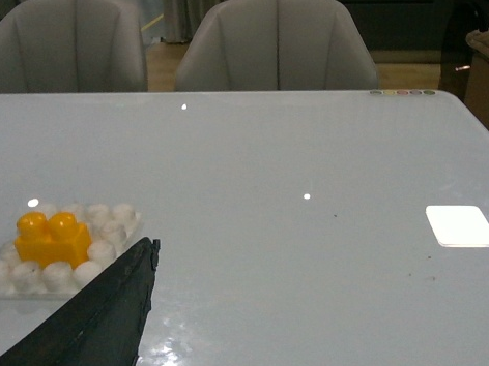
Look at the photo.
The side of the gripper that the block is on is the left.
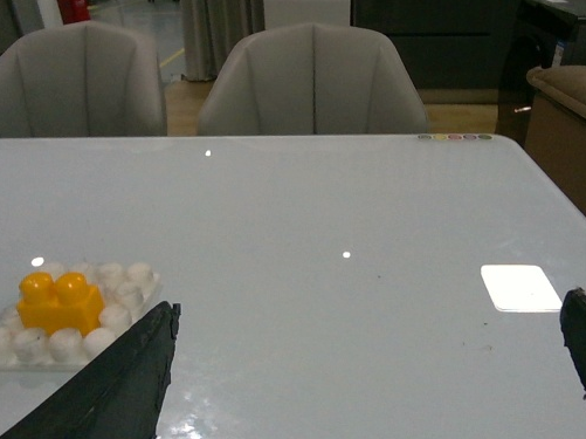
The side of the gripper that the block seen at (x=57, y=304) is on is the left.
